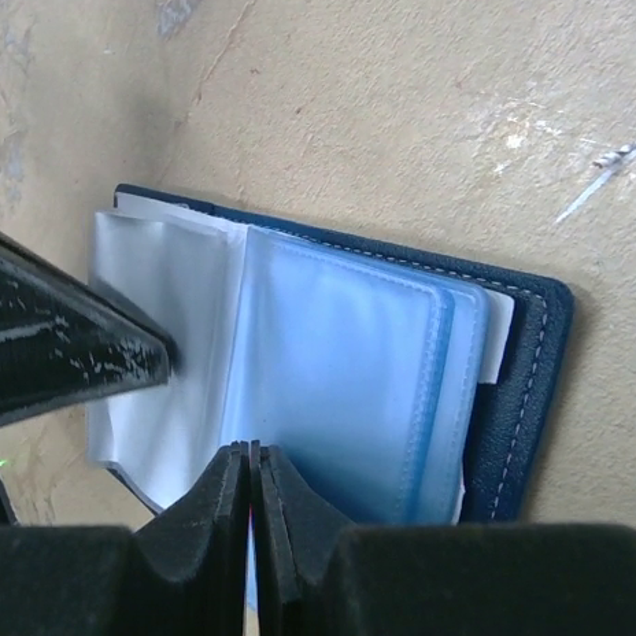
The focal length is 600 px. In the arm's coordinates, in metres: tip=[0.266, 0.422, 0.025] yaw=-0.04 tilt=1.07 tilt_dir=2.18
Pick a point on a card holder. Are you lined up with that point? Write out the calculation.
Card holder: at (513, 400)
Going straight down, the gripper lands at: (296, 463)
Gap right in the picture ≈ 0.062 m
Gap up in the picture ≈ 0.021 m
Picture right, in the arm's axes = (cos(yaw), sin(yaw)) = (cos(-0.04), sin(-0.04)) = (0.999, -0.040)
Picture up, in the arm's axes = (-sin(yaw), cos(yaw)) = (0.040, 0.999)
Move = gap right × picture right + gap up × picture up = 0.062 × (0.999, -0.040) + 0.021 × (0.040, 0.999) = (0.063, 0.018) m
New position = tip + move = (0.266, 0.422) + (0.063, 0.018) = (0.329, 0.440) m
Length of the move = √(0.063² + 0.018²) = 0.066 m
Lined up (within 0.02 m)? 0.066 ≥ 0.02, so no
